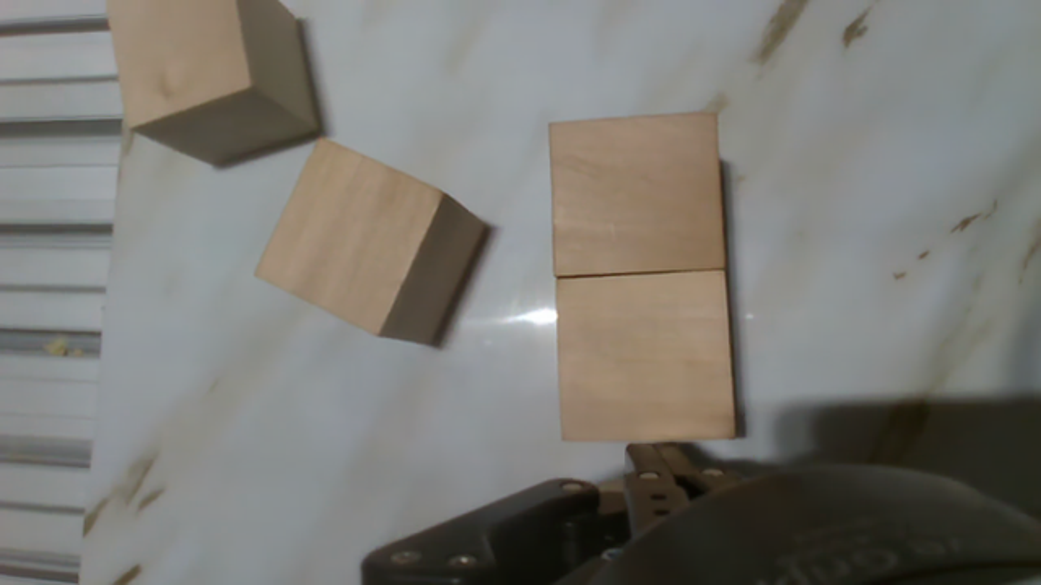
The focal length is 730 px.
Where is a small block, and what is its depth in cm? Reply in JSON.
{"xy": [638, 192], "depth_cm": 21.7}
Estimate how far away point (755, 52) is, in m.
0.264
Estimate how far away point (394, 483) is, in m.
0.272
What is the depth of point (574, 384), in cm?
21.5
